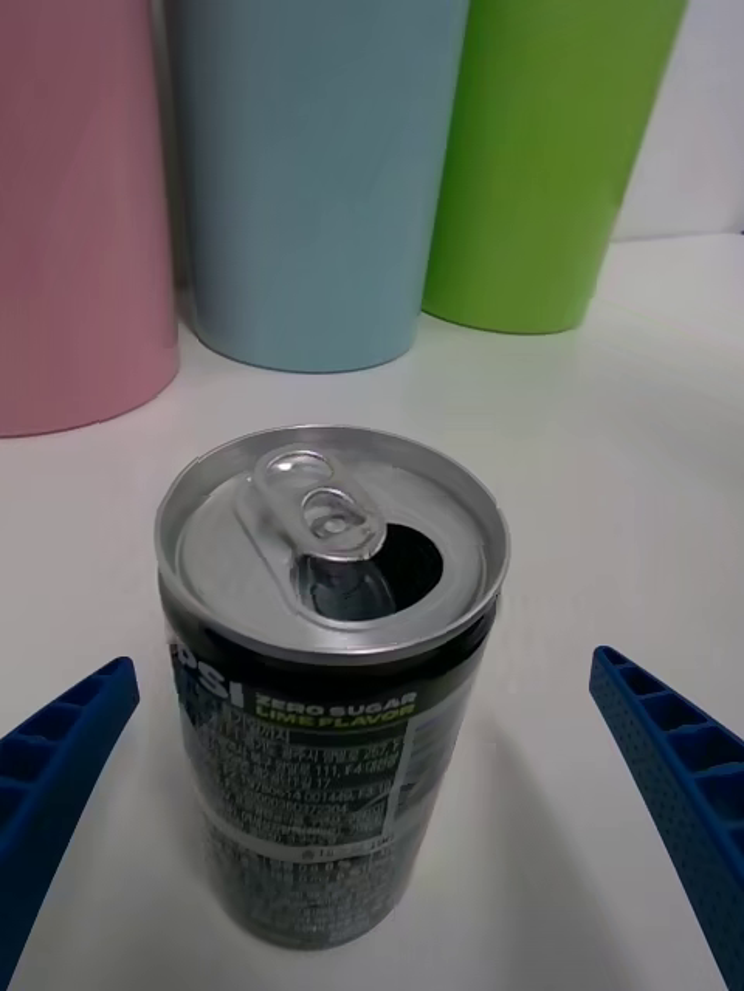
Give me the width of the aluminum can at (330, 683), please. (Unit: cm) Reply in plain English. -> The physical width of the aluminum can at (330, 683) comes out to 4.7 cm.
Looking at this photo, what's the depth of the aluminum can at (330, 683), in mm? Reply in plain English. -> The camera sees the aluminum can at (330, 683) at a depth of 75 mm.
